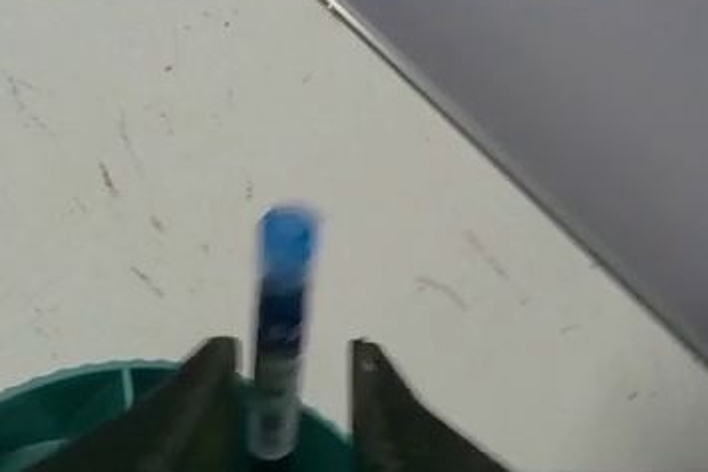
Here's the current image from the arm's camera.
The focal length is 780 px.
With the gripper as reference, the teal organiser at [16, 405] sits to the left.
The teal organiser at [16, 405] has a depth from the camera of 17.1 cm.
